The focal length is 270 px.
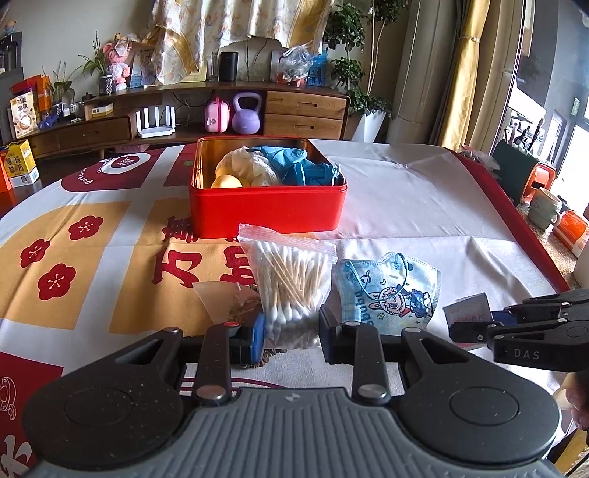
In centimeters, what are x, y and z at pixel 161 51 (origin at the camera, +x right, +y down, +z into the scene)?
(-78.6, -117.2, 122.1)

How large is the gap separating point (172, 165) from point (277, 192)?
10.38 inches

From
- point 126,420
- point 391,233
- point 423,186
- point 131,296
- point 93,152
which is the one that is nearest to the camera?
point 126,420

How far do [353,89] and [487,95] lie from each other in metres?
0.893

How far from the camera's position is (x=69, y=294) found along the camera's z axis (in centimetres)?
20.5

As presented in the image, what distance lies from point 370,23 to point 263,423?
6.391ft

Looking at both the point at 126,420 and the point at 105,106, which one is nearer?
the point at 126,420

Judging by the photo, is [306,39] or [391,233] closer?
[391,233]

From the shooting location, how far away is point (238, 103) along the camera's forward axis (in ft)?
4.828

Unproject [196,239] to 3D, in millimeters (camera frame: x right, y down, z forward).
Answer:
(-105, -6, 294)

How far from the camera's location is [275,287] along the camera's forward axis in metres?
0.148

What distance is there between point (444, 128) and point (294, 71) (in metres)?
0.987

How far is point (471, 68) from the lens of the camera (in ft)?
3.729

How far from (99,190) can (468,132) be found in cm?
190.1

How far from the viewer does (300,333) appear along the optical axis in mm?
136

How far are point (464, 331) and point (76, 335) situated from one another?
335mm

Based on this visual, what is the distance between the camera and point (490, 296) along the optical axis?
269mm

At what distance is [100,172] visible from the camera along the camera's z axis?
1.314ft

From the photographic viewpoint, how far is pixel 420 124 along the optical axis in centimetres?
154.5

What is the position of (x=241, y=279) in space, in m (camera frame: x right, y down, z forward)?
(-0.047, 0.032, 0.257)

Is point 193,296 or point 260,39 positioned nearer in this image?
point 193,296

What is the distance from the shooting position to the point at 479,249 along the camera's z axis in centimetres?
32.8

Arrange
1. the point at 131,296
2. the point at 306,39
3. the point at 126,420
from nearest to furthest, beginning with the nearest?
the point at 126,420 → the point at 131,296 → the point at 306,39
